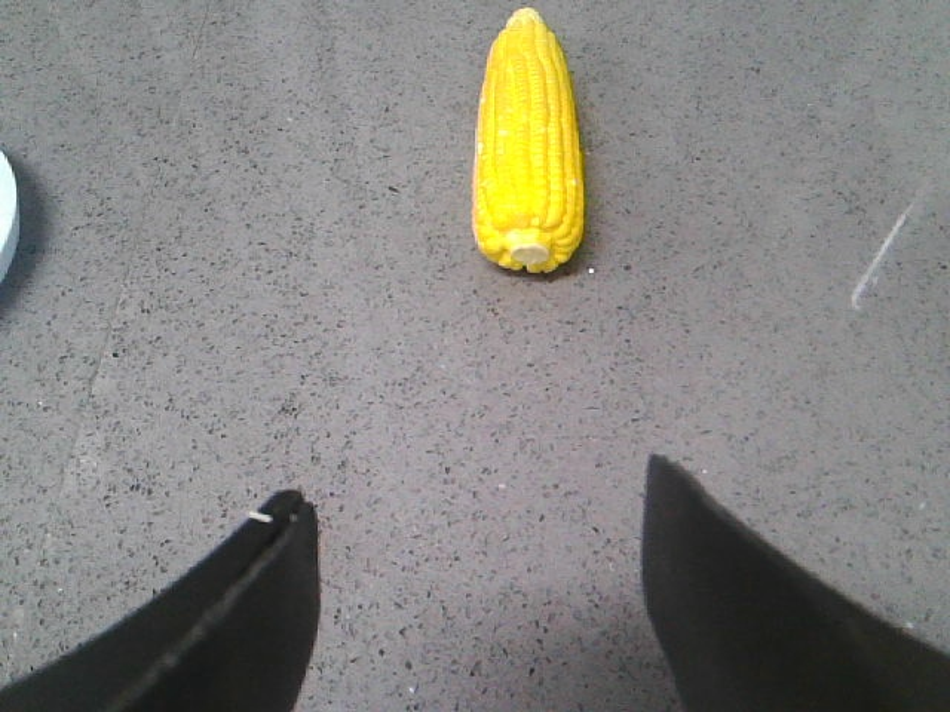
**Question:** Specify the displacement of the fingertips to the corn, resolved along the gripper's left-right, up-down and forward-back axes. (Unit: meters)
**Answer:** 0.021 meters to the right; 0.029 meters up; 0.235 meters forward

